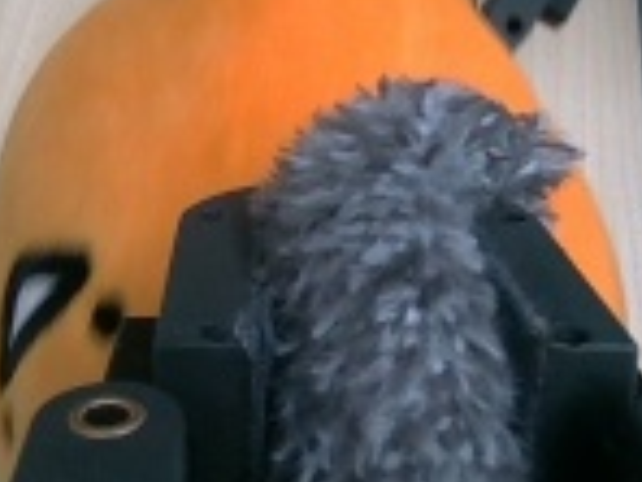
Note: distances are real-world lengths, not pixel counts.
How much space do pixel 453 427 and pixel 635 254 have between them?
215 mm

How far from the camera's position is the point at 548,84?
298mm

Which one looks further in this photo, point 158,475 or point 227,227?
point 227,227

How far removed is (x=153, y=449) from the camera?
0.223 ft

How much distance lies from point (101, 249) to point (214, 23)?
0.04m

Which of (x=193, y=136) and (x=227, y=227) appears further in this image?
(x=193, y=136)

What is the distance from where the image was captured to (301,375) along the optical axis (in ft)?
0.26

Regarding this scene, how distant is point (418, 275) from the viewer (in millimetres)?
82

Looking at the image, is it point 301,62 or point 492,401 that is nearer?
point 492,401

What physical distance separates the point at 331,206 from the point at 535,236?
20 mm

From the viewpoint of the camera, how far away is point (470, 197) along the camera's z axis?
0.09 metres

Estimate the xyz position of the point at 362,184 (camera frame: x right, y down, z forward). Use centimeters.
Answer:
(0.4, -0.5, 8.9)

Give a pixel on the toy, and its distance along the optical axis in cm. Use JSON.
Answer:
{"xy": [219, 93], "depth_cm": 12.7}

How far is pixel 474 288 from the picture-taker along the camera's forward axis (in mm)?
83

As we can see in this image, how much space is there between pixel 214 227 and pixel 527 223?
0.103 ft

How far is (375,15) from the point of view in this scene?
133 millimetres

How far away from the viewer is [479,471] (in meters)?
0.07

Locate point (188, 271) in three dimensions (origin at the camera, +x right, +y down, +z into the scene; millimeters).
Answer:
(-12, 3, 88)
